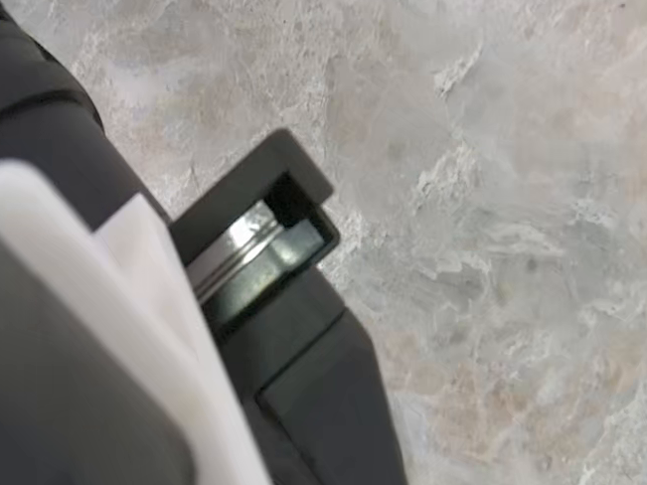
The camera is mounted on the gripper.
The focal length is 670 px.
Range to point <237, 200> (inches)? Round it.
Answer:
4in from the camera.
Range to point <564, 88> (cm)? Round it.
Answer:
That's 30cm.
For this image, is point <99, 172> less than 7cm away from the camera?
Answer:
No
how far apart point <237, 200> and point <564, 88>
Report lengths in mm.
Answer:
Approximately 229mm.
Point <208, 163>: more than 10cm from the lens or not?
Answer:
Yes
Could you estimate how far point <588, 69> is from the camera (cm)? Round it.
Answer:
Depth: 30cm.
